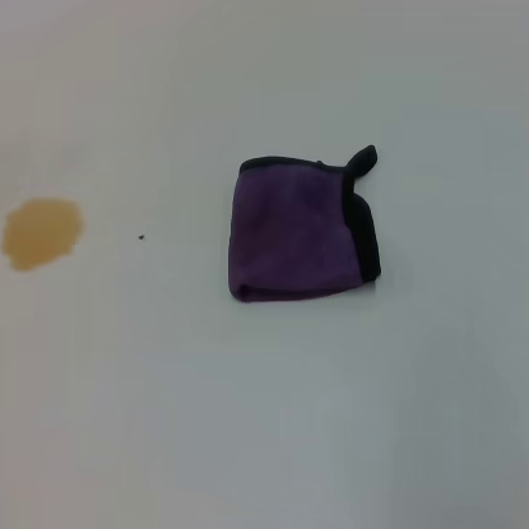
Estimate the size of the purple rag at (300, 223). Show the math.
Real span ≈ 10.7 cm
Opposite edges: (230, 226), (372, 221)
Apparent span = √((372 - 230)² + (226 - 221)²) = 142 px
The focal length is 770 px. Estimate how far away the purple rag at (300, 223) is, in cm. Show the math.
Distance from the camera = focal length × real span / apparent span = 770 × 10.7 / 142 = 58.0 cm
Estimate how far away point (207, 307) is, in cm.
56.0
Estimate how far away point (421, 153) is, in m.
0.644
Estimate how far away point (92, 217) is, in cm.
60.3
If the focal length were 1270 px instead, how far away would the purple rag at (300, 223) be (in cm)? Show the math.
Distance from the camera = focal length × real span / apparent span = 1270 × 10.7 / 142 = 95.7 cm
